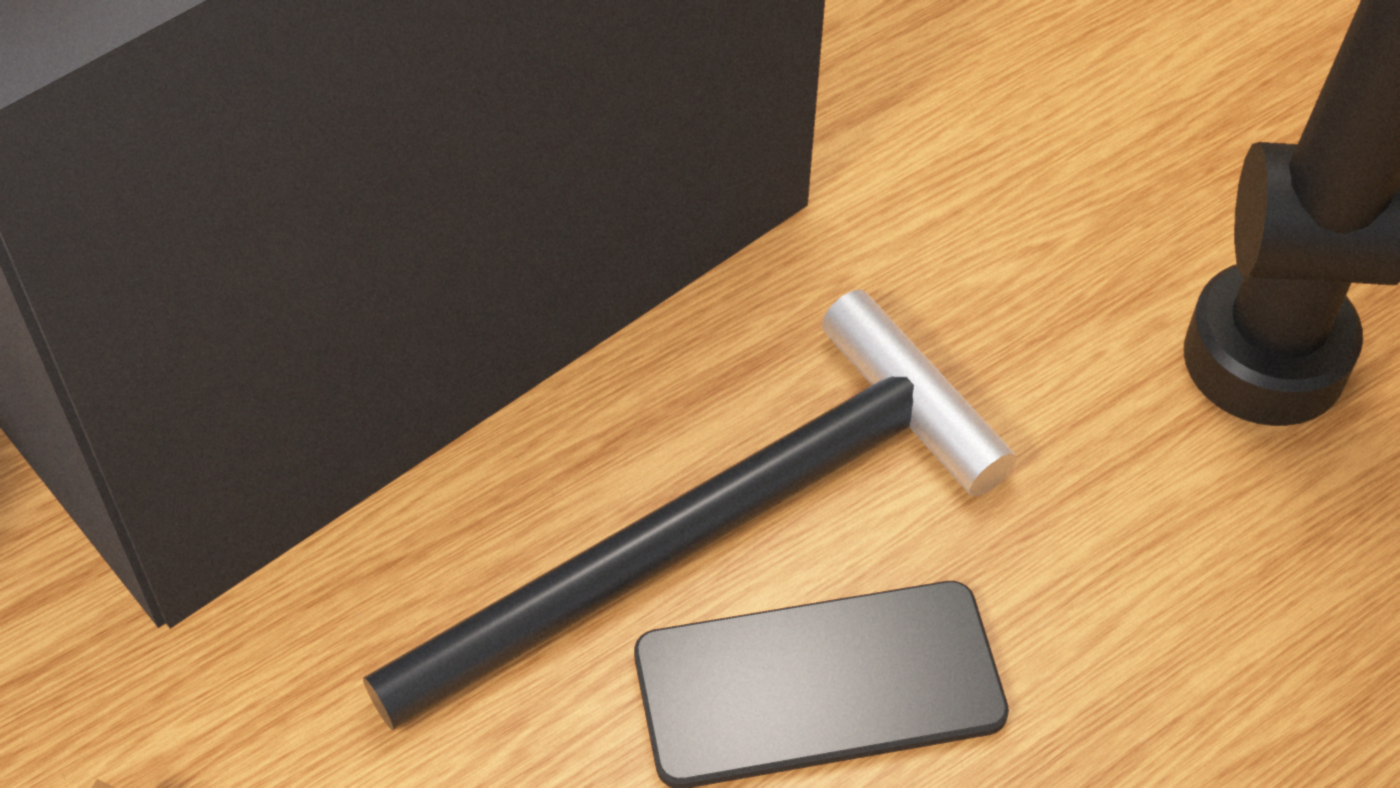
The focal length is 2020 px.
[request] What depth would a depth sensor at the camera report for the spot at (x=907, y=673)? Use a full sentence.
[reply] In camera coordinates, the spot at (x=907, y=673) has a depth of 0.846m.
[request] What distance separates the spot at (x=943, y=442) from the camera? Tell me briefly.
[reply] Measured from the camera, the spot at (x=943, y=442) is 0.898m away.
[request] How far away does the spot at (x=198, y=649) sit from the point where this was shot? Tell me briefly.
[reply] The spot at (x=198, y=649) is at a depth of 0.858m.
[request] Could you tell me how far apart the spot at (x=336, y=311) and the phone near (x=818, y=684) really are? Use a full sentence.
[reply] The distance separating the spot at (x=336, y=311) and the phone near (x=818, y=684) is roughly 0.250m.
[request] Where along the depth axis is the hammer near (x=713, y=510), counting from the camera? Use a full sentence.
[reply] By my estimate, the hammer near (x=713, y=510) is 0.872m from the camera.
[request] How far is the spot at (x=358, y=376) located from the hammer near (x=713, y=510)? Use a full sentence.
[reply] Measured point to point, the spot at (x=358, y=376) and the hammer near (x=713, y=510) are 0.162m apart.
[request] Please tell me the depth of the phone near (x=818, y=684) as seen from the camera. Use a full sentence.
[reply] In camera coordinates, the phone near (x=818, y=684) has a depth of 0.843m.
